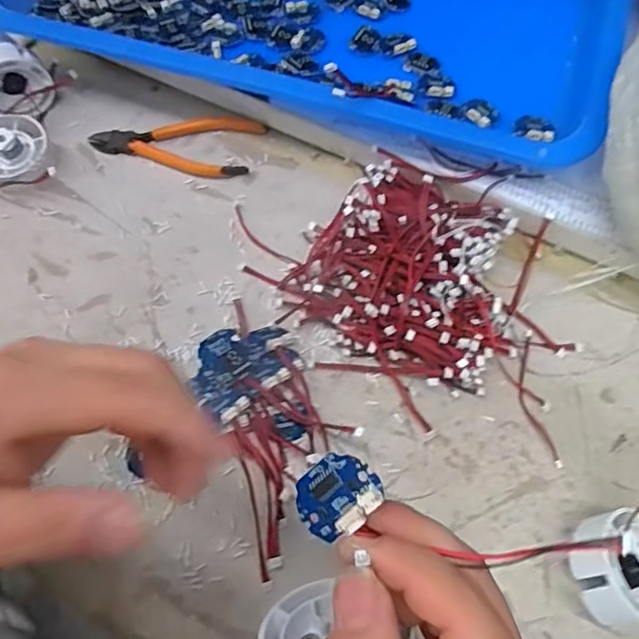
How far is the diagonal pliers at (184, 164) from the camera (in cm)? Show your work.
Opposite edges: (92, 134), (264, 133)
Physical span parallel to the image plane ≈ 13.3 cm
Span in pixels = sqrt((264 - 92)^2 + (134 - 133)^2) = 172 px
Focal length ≈ 570 px
Distance from the camera = focal length * physical span / span in pixels = 570 * 13.3 / 172 = 44.1 cm
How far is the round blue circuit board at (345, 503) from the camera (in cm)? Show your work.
Opposite edges: (304, 525), (368, 465)
Physical span parallel to the image plane ≈ 2.7 cm
Span in pixels = sqrt((368 - 304)^2 + (525 - 465)^2) = 88 px
Distance from the camera = focal length * physical span / span in pixels = 570 * 2.7 / 88 = 17.5 cm
